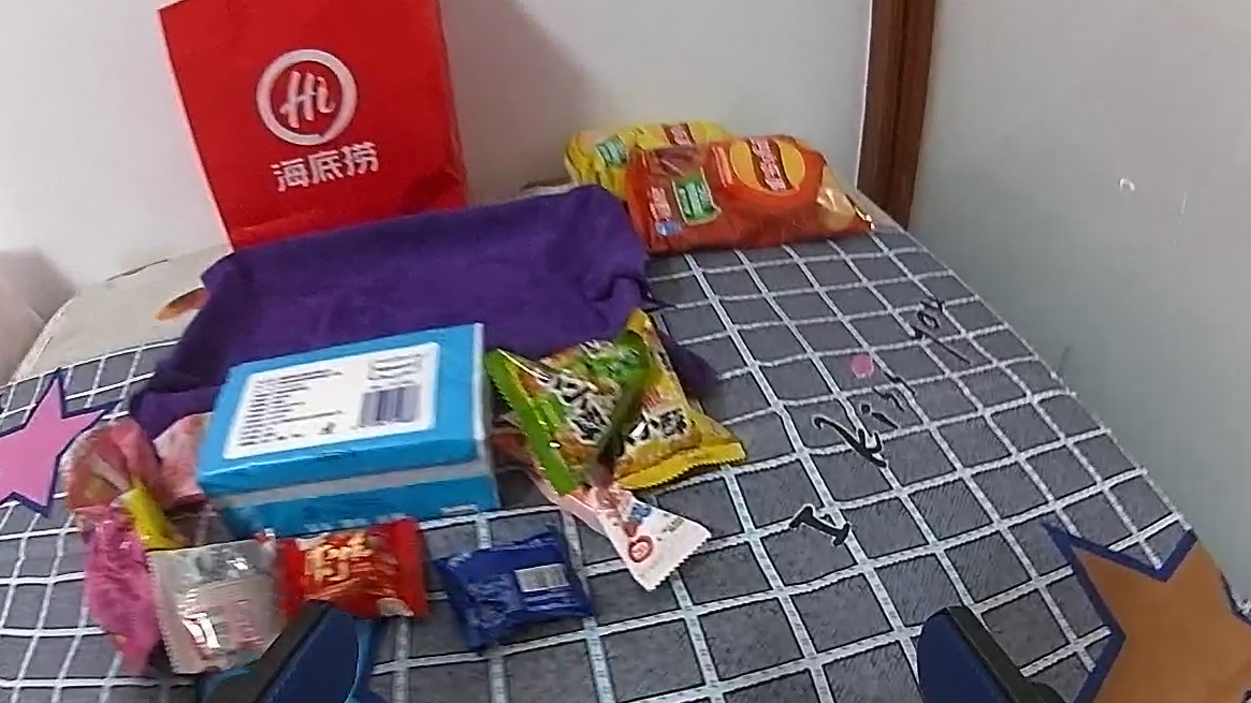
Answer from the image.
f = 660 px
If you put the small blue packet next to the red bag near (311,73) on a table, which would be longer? The red bag
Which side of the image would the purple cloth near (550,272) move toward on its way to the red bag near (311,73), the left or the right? Left
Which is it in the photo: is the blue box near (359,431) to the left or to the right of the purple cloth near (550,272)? Left
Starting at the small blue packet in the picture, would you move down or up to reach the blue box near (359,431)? Up
